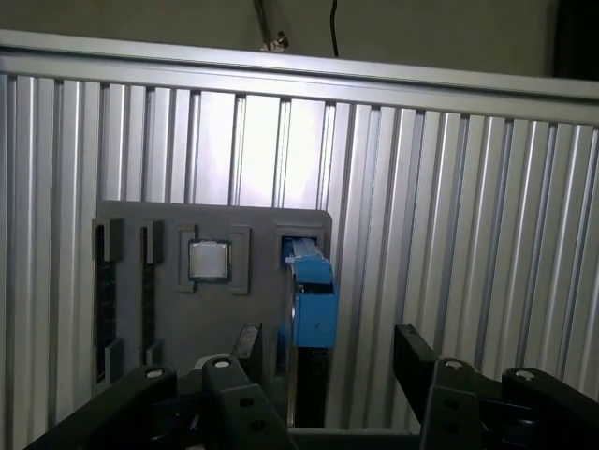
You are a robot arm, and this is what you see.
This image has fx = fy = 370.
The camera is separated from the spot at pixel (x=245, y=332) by 0.138 m.
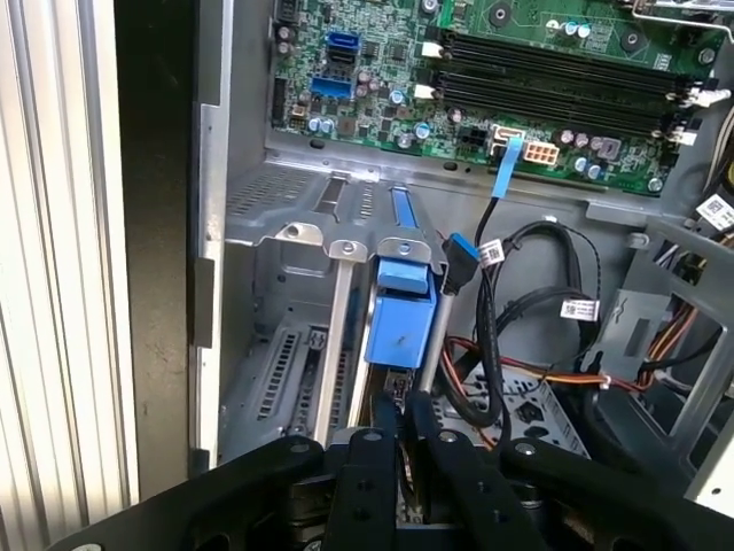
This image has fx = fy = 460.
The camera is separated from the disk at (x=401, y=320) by 0.160 m.
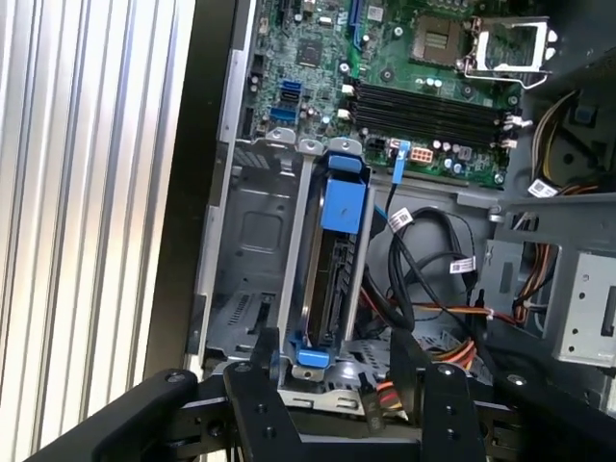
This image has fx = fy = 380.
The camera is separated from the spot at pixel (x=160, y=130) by 0.352 m.
